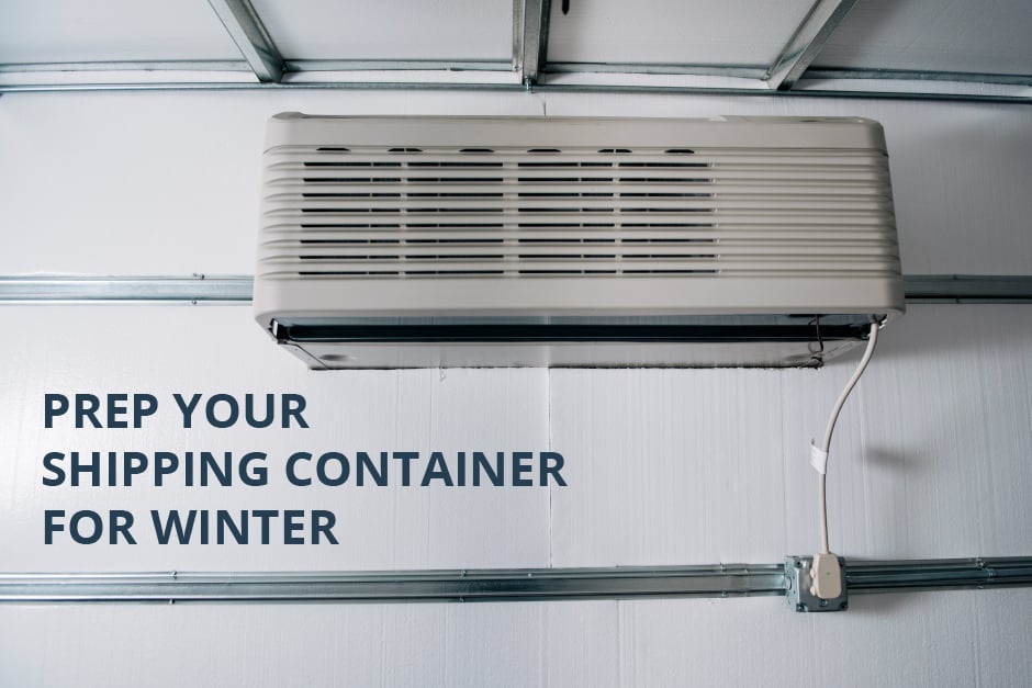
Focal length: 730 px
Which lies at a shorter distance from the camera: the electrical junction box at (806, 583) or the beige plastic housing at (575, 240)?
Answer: The beige plastic housing, I think.
